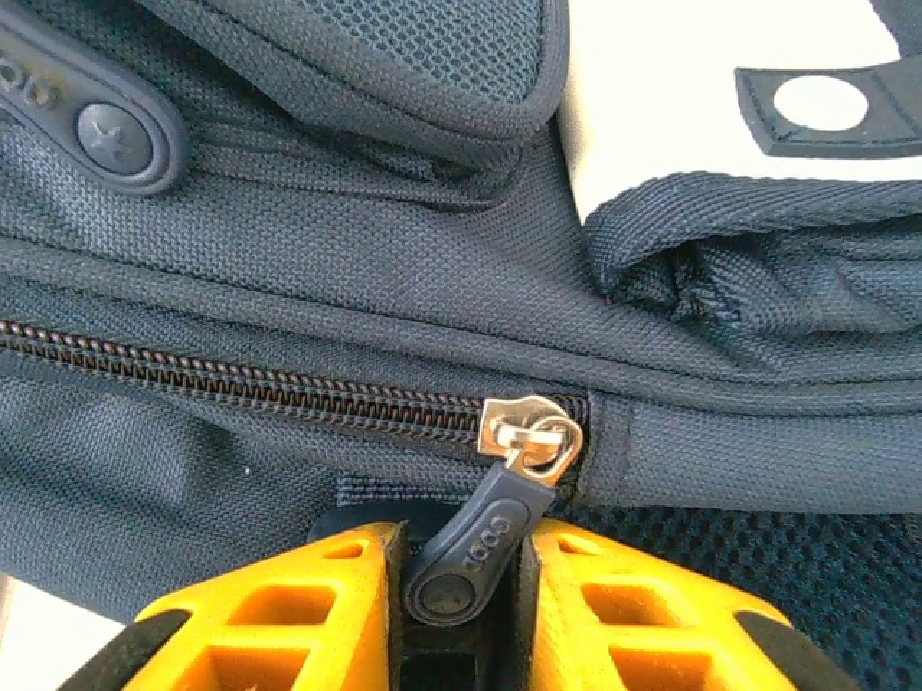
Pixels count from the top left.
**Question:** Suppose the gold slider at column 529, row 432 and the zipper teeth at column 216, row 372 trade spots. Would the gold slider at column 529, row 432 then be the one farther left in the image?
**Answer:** Yes

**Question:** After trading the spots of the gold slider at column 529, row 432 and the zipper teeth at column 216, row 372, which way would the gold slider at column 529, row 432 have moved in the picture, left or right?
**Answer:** Left

